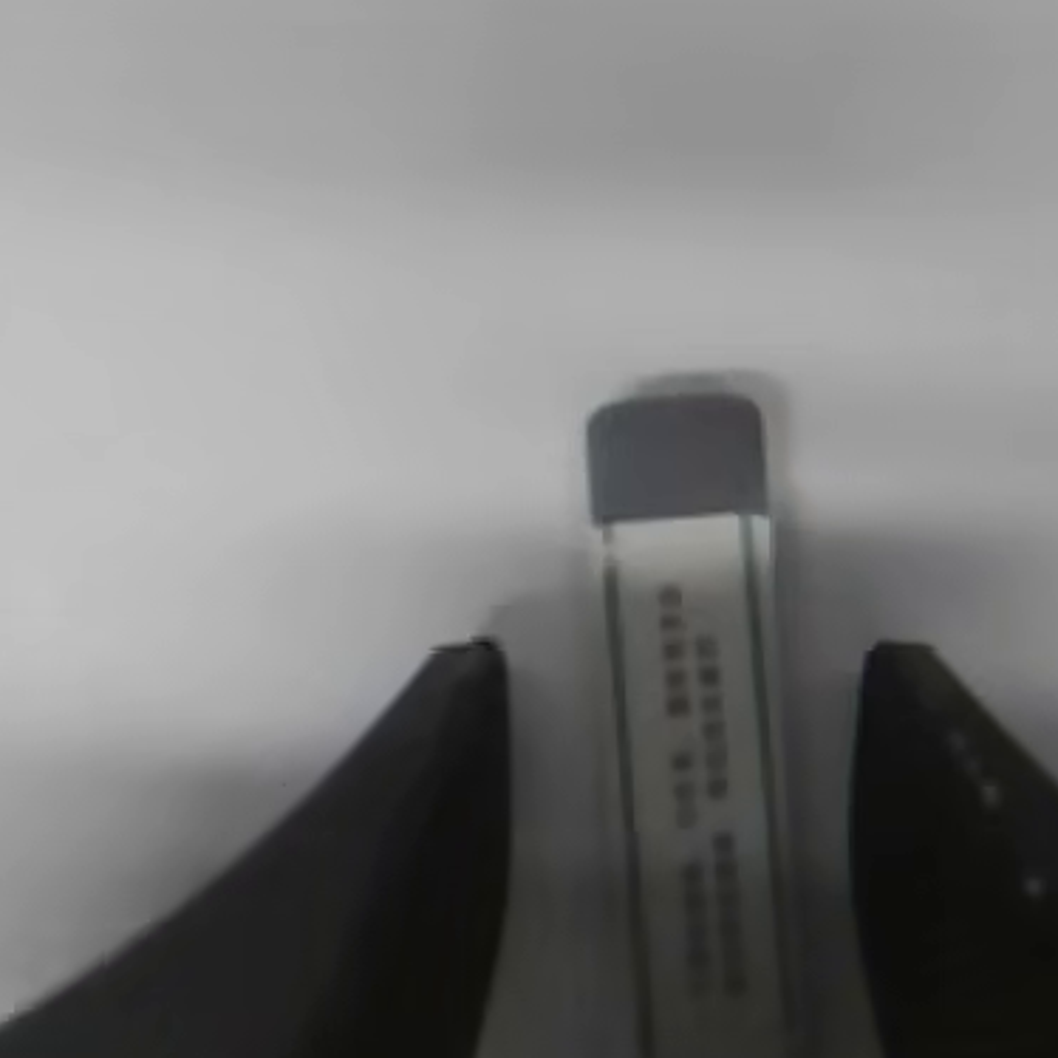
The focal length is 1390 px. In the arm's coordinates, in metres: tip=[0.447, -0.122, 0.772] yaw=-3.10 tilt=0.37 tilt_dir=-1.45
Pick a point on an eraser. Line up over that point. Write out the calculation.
Eraser: pixel (691, 736)
Where the gripper would land: (673, 740)
Error right in the image ~ 0.001 m
Error up in the image ~ 0.000 m
Image right, in the arm's axes = (cos(yaw), sin(yaw)) = (cos(-3.10), sin(-3.10)) = (-0.999, -0.042)
Image up, in the arm's axes = (-sin(yaw), cos(yaw)) = (0.042, -0.999)
Move = error right * image right + error up * image up = 0.001 * (-0.999, -0.042) + 0.000 * (0.042, -0.999) = (-0.001, 0.000) m
Goal = tip + move = (0.447, -0.122) + (-0.001, 0.000) = (0.446, -0.122) m
Length of the move = sqrt((-0.001)**2 + 0.000**2) = 0.001 m
Lined up before the move (within 0.02 m)? 0.001 < 0.02, so yes
